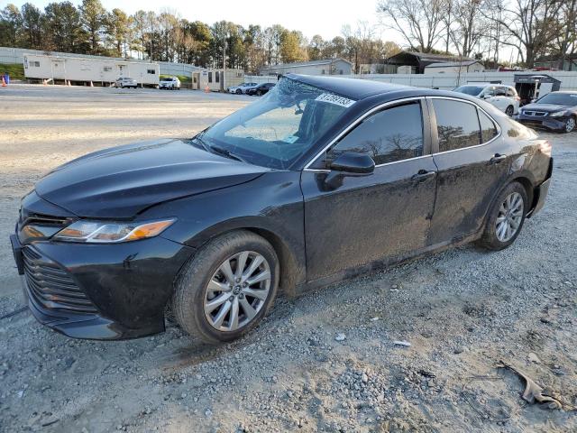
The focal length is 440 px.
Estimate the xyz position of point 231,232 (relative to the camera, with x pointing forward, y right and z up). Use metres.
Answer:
(2.67, -0.35, -0.10)

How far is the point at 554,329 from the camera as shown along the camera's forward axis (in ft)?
10.6

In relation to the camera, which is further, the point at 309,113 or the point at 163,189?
the point at 309,113

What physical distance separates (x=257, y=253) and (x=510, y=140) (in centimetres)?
299

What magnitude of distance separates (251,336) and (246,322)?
163 mm

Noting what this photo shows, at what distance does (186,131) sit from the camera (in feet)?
43.5

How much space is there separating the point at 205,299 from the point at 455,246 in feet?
8.25

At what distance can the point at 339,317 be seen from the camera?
3293 millimetres

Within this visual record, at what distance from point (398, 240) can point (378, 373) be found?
118 centimetres

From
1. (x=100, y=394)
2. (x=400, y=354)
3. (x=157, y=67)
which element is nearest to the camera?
(x=100, y=394)

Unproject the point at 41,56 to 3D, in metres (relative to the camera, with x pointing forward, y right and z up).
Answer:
(56.59, -31.53, 20.46)

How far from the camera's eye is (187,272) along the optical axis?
8.36ft

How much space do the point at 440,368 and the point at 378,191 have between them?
4.15 ft

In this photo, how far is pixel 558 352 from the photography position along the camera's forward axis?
9.71 ft

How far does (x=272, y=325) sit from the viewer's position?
3.15 meters

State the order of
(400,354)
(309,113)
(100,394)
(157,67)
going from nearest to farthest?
(100,394), (400,354), (309,113), (157,67)

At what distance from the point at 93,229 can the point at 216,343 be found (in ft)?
3.41

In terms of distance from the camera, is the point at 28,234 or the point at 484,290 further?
the point at 484,290

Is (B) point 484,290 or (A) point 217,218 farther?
(B) point 484,290

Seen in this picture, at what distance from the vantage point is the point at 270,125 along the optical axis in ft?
11.9

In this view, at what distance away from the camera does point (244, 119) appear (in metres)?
3.84

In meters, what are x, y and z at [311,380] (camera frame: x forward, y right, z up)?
(2.61, 0.14, -0.97)

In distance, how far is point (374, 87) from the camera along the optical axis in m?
3.57
